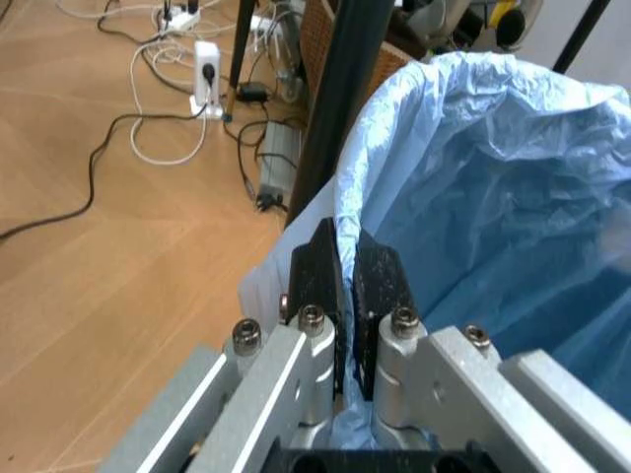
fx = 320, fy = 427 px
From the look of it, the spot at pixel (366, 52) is 11.0 inches from the camera.
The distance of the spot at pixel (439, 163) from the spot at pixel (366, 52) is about 5.7 inches.
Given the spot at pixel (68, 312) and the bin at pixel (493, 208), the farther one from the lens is the spot at pixel (68, 312).
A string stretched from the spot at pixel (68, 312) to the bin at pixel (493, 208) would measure 26.5 inches.
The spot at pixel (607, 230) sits 6.8 inches from the camera.
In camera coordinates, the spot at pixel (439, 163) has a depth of 6.7 inches.
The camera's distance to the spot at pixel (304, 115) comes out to 47.0 inches.
